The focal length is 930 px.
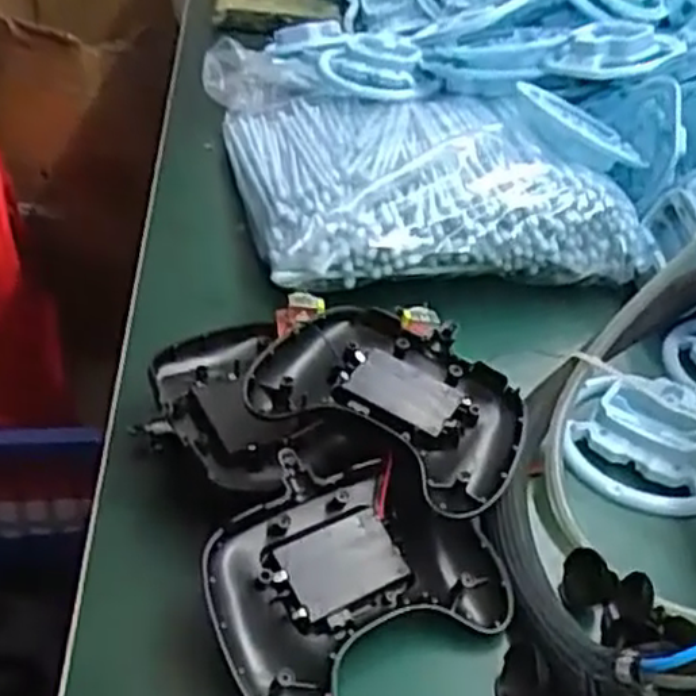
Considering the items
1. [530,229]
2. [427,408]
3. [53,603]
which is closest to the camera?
[427,408]

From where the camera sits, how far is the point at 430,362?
0.458 meters

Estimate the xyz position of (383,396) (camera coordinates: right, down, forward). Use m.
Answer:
(0.017, 0.023, 0.432)

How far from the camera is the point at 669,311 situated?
0.498 m

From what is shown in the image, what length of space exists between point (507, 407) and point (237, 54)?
504 millimetres

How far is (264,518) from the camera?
1.295 feet

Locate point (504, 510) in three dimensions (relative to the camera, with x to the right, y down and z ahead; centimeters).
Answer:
(7.3, 7.6, 42.6)

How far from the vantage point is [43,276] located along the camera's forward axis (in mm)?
1733

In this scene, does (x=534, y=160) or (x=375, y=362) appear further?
(x=534, y=160)

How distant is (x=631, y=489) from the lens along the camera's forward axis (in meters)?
0.463

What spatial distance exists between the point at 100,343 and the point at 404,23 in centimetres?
98.8

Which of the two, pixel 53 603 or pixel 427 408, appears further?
pixel 53 603

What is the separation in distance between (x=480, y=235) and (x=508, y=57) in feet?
0.823

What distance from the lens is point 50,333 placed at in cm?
175.0

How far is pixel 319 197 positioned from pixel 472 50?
25.5 cm

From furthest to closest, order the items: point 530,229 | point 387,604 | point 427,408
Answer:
point 530,229, point 427,408, point 387,604

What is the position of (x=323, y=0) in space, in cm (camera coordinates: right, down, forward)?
(-2.6, -38.0, 104.0)

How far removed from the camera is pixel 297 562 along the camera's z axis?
37.7 centimetres

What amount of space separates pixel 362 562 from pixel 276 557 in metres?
0.037

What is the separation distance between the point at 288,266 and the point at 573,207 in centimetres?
18.6

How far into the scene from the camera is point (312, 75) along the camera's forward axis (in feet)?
2.668

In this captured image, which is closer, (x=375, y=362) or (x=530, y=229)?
(x=375, y=362)

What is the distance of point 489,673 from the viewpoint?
1.217ft
